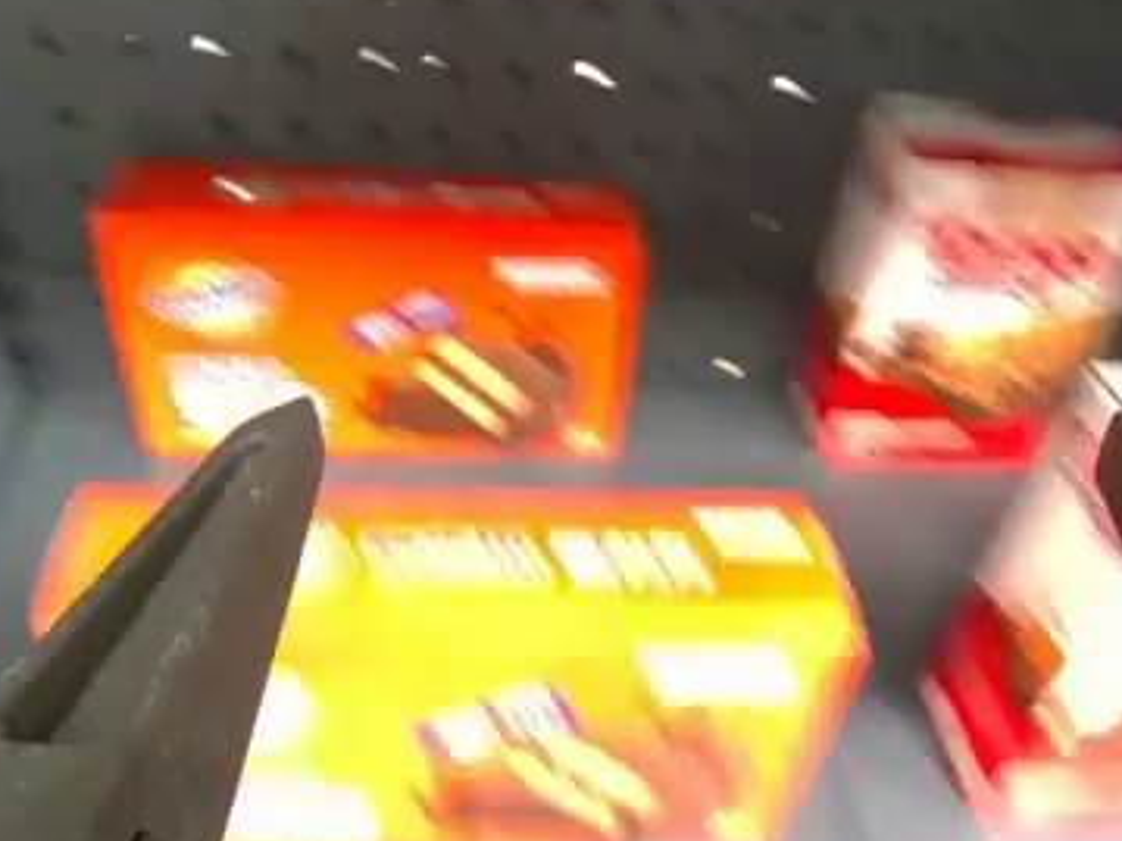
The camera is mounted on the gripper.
Guess the length of the orange wafer box at pixel x=423, y=298. Report lengths in mm. Answer: 194
Can you tell me whether the orange chocolate box at pixel x=564, y=683 or the orange wafer box at pixel x=423, y=298 is closer to the camera? Answer: orange chocolate box
Verify: width of the orange wafer box at pixel x=423, y=298 > 250 mm? Answer: No.
